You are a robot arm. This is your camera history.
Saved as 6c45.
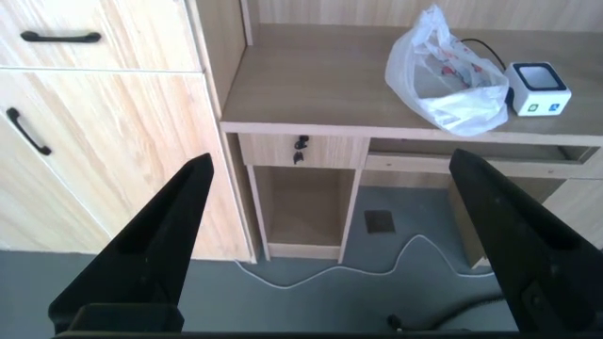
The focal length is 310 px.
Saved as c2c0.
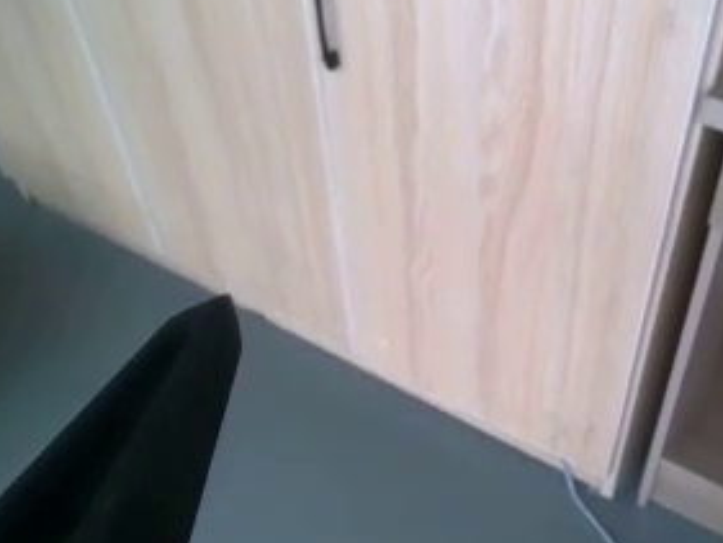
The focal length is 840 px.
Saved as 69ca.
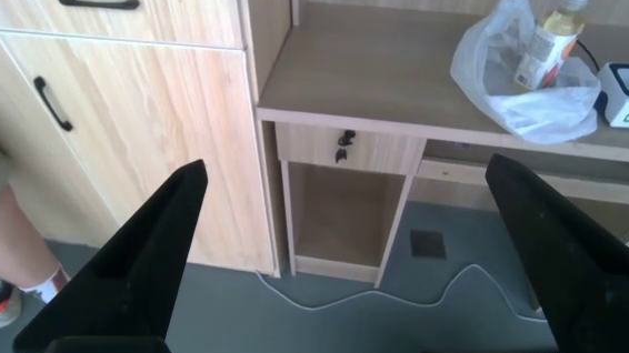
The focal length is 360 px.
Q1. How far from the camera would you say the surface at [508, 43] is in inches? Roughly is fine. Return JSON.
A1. {"result_in": 31}

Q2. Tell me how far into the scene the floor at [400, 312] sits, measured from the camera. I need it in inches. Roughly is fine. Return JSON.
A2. {"result_in": 43}

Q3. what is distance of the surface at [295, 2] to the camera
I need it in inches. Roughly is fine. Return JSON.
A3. {"result_in": 33}

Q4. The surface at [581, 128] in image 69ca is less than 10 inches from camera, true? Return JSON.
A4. {"result": false}

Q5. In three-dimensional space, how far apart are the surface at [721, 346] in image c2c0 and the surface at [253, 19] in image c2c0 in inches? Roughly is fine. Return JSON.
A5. {"result_in": 29}

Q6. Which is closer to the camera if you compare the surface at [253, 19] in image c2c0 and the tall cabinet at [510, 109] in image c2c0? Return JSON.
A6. {"result": "tall cabinet at [510, 109] in image c2c0"}

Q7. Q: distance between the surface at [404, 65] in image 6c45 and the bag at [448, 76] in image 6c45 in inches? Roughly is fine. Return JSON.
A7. {"result_in": 7}

